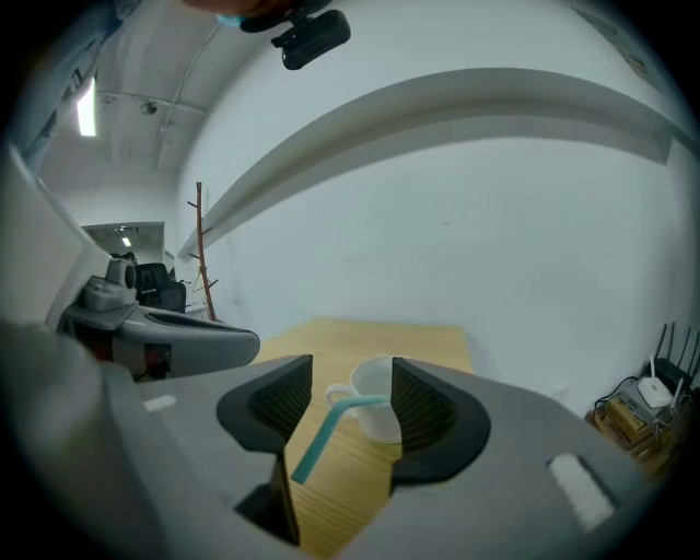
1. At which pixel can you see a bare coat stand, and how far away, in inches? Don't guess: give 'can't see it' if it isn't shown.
(200,252), 35.0 in
